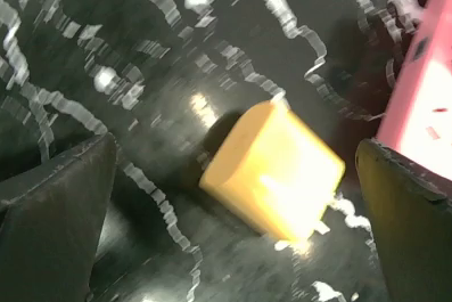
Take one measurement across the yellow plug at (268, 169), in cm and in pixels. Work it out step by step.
True size ≈ 4.8 cm
Opposite edges: (224, 140), (326, 208)
Apparent size = sqrt((326 - 224)^2 + (208 - 140)^2) = 123 px
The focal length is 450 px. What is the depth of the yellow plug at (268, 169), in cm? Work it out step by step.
Depth = focal length * true size / apparent size = 450 * 4.8 / 123 = 17.6 cm
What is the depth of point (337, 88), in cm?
23.0
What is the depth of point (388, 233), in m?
0.121
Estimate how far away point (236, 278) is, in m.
0.184
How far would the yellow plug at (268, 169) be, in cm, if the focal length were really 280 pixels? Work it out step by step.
Depth = focal length * true size / apparent size = 280 * 4.8 / 123 = 10.9 cm
